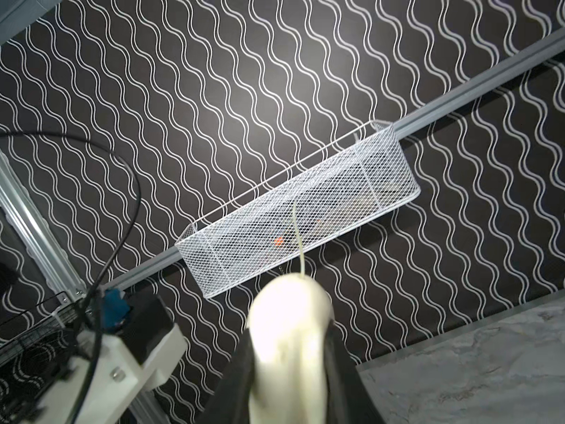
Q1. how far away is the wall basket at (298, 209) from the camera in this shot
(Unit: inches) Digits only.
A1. 14.3

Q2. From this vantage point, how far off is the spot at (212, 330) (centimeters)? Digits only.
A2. 59.8

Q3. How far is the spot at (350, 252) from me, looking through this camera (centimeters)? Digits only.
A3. 51.4

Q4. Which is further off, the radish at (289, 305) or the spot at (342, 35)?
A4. spot at (342, 35)

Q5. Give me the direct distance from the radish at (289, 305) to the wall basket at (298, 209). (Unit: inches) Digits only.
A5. 11.0

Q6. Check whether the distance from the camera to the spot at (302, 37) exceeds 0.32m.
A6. Yep

